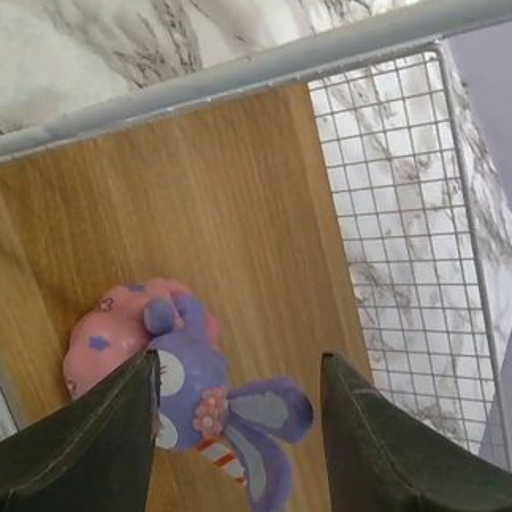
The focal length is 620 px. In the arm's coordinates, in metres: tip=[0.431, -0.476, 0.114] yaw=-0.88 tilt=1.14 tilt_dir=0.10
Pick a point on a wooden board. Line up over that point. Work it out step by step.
Wooden board: pixel (210, 198)
Where the gripper would land: (87, 353)
Offset right in the picture ≈ 0.071 m
Offset up in the picture ≈ 0.056 m
Picture right, in the arm's axes = (cos(yaw), sin(yaw)) = (cos(-0.88), sin(-0.88)) = (0.637, -0.771)
Picture up, in the arm's axes = (-sin(yaw), cos(yaw)) = (0.771, 0.637)
Move = offset right × picture right + offset up × picture up = 0.071 × (0.637, -0.771) + 0.056 × (0.771, 0.637) = (0.088, -0.019) m
New position = tip + move = (0.431, -0.476) + (0.088, -0.019) = (0.519, -0.495) m
Distance to move = √(0.088² + (-0.019)²) = 0.090 m
Lined up already (within 0.02 m)? 0.090 ≥ 0.02, so no
